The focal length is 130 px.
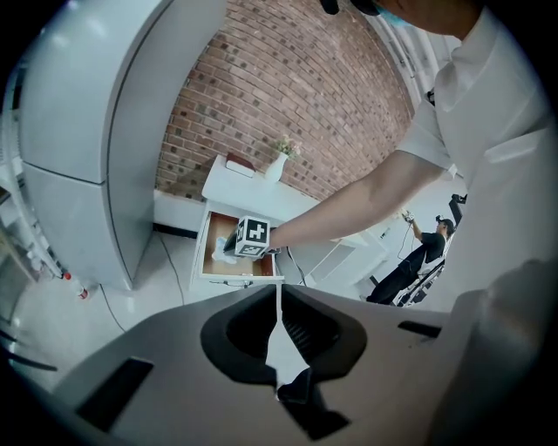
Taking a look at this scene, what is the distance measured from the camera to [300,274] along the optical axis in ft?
3.974

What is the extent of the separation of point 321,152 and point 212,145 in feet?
3.068

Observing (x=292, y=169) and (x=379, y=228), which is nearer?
(x=292, y=169)

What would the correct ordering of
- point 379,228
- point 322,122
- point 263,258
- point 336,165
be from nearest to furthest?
point 263,258, point 322,122, point 336,165, point 379,228

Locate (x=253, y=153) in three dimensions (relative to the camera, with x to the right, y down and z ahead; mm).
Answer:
(-209, -533, 945)

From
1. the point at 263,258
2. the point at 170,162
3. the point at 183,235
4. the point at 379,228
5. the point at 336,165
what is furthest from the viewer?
the point at 379,228

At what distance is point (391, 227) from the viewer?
2.086 meters

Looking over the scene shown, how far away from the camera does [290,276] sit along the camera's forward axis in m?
1.301

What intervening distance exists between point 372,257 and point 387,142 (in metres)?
1.532

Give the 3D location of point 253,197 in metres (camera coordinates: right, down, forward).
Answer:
(-0.117, -0.108, 0.558)

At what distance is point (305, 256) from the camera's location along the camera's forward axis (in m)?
1.220

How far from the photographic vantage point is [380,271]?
242.4cm

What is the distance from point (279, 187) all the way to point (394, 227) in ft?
8.206

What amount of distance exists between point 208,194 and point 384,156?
6.845 feet

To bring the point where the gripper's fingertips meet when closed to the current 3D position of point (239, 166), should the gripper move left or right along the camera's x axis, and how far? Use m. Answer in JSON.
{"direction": "left", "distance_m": 0.239}

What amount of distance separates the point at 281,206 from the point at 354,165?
123.4 centimetres

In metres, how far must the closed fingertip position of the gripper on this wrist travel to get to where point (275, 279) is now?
0.442

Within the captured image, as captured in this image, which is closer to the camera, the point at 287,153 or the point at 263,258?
the point at 263,258

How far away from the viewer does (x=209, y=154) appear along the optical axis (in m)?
0.829

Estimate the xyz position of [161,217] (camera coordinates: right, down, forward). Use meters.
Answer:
(-1.038, -0.042, 0.925)

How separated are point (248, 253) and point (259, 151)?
2.975 ft

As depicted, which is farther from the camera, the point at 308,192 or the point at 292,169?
the point at 308,192

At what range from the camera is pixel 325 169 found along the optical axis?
125.8cm

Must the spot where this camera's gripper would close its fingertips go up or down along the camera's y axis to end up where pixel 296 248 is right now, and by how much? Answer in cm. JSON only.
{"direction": "down", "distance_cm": 22.3}

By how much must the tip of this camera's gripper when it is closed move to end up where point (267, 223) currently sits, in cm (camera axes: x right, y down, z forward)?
(-3.9, -5.0, 20.1)

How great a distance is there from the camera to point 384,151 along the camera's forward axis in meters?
1.347

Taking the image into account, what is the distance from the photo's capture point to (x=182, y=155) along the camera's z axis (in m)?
0.754
